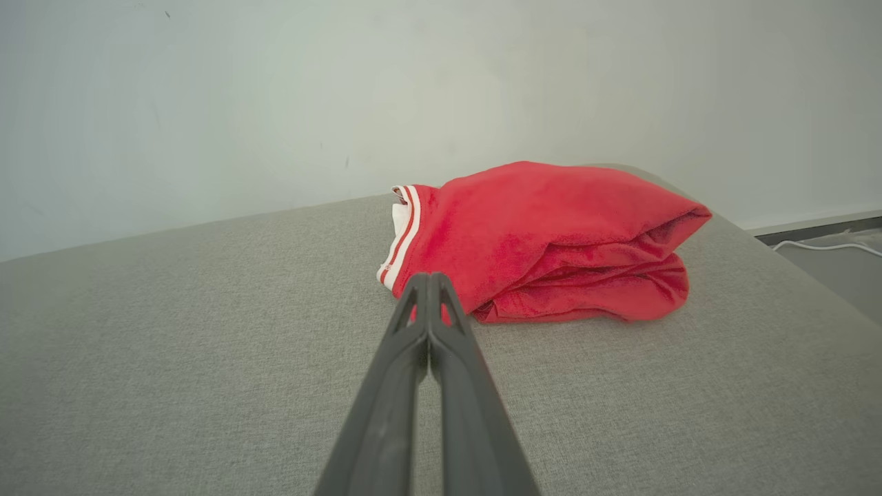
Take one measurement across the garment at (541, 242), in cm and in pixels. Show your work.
Real size ~ 19.6 cm
Opposite edges: (393, 242), (681, 242)
Size in pixels = 681 - 393 = 288 px
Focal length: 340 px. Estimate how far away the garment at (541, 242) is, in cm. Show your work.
Distance = focal length * real size / size in pixels = 340 * 19.6 / 288 = 23.1 cm
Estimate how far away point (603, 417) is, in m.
0.186
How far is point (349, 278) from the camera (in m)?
0.288
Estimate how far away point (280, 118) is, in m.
0.516
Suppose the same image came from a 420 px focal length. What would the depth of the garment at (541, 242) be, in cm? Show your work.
Distance = focal length * real size / size in pixels = 420 * 19.6 / 288 = 28.6 cm
